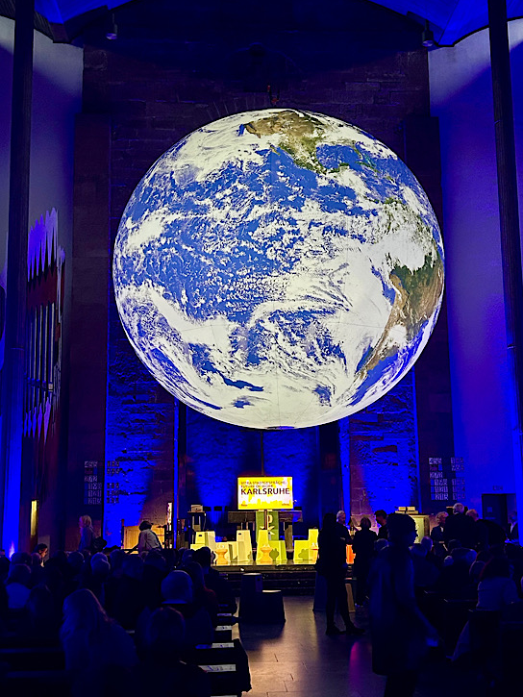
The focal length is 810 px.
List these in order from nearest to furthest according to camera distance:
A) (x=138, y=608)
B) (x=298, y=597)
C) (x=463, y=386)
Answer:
(x=138, y=608), (x=298, y=597), (x=463, y=386)

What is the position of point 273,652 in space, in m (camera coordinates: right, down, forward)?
(0.12, 3.12, 8.25)

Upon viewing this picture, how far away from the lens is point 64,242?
59.2 ft

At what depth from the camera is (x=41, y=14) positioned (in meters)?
17.9

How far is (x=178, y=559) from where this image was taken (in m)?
9.33

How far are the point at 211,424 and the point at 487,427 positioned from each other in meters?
6.89

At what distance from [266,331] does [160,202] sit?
1.90m

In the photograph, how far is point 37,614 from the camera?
5.63 m

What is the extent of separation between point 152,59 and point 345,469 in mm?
10754

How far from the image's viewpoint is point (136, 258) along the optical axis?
861 centimetres

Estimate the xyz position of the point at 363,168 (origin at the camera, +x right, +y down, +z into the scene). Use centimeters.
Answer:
(105, -184, 827)

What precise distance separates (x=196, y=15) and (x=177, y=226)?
529 inches

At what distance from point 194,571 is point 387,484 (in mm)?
12138

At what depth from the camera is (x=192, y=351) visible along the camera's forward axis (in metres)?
8.28

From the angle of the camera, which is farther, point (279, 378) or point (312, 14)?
point (312, 14)

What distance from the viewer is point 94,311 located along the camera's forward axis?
715 inches

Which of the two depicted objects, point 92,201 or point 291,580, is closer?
point 291,580

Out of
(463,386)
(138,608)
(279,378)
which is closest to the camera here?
(138,608)

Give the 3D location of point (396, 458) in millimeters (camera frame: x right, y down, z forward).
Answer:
(3075, 2495, 18346)

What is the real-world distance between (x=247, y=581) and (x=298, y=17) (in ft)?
47.4

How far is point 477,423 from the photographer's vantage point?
1777 cm

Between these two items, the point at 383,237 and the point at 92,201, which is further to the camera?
the point at 92,201

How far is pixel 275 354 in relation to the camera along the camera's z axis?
7820 millimetres
